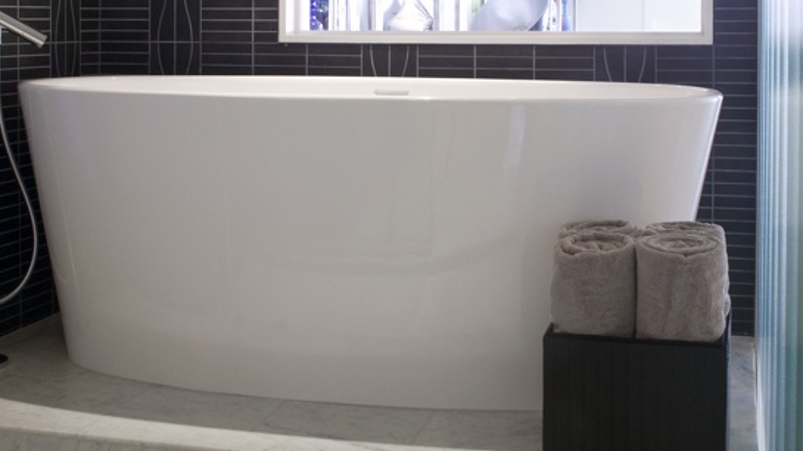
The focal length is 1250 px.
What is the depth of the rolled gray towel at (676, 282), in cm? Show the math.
Opposite edges: (684, 222), (684, 342)
True span ~ 21.7 cm
Span in the image = 342 - 222 = 120 px
Distance = focal length * true span / span in the image = 1250 * 21.7 / 120 = 226.0 cm
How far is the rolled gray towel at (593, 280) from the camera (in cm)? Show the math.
Opposite edges: (594, 222), (594, 336)
True span ~ 20.9 cm
Span in the image = 336 - 222 = 114 px
Distance = focal length * true span / span in the image = 1250 * 20.9 / 114 = 229.2 cm
